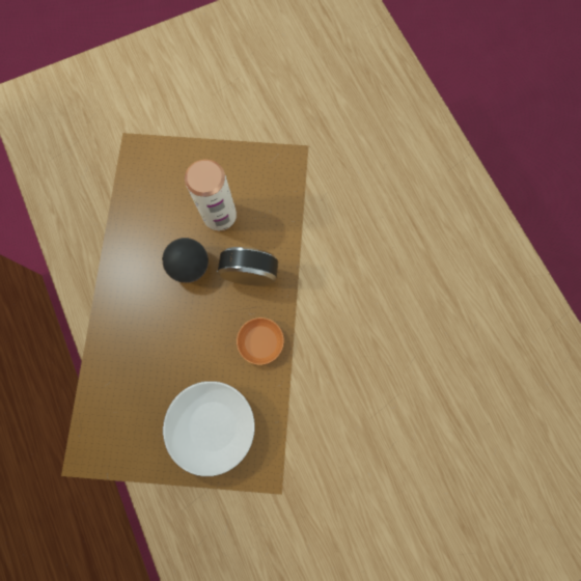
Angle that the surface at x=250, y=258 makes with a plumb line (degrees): 81
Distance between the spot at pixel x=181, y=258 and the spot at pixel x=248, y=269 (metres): 0.100
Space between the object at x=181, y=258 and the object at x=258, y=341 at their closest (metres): 0.094
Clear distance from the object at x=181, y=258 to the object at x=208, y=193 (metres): 0.034
